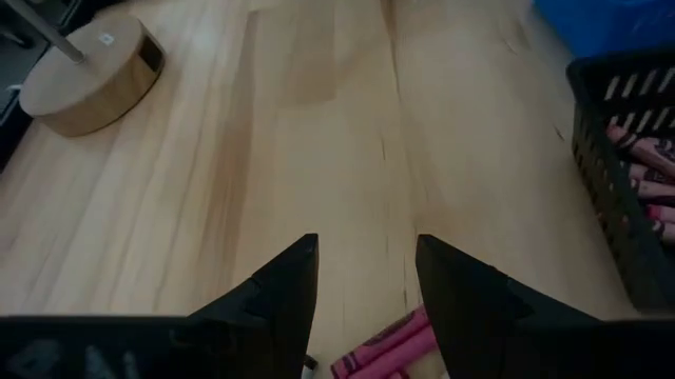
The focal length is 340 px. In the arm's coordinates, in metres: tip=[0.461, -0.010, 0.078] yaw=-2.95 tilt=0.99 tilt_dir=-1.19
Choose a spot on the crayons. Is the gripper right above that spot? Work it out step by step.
Crayons: pixel (385, 342)
Where the gripper would land: (402, 314)
Offset right in the picture: about -0.009 m
Offset up in the picture: about -0.013 m
Picture right, in the arm's axes = (cos(yaw), sin(yaw)) = (cos(-2.95), sin(-2.95)) = (-0.982, -0.190)
Picture up, in the arm's axes = (-sin(yaw), cos(yaw)) = (0.190, -0.982)
Move = offset right * picture right + offset up * picture up = -0.009 * (-0.982, -0.190) + (-0.013) * (0.190, -0.982) = (0.006, 0.014) m
Target = tip + move = (0.461, -0.010) + (0.006, 0.014) = (0.467, 0.004) m
Length of the move = sqrt(0.006^2 + 0.014^2) = 0.015 m
Lined up (within 0.02 m)? 0.015 < 0.02, so yes
